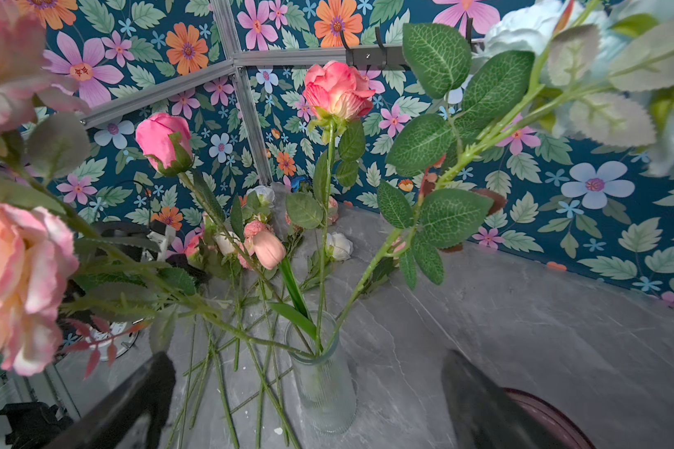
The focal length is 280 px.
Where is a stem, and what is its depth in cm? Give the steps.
Pixel: (331, 127)
Opposite edges: (316, 354), (330, 124)
Apparent size = √((330 − 316)² + (354 − 124)²) = 230 px
Actual size ≈ 25.2 cm
Depth = focal length × actual size / apparent size = 280 × 25.2 / 230 = 30.7 cm
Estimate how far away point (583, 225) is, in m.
0.51
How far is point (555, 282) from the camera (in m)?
0.55
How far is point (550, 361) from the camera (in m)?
0.45
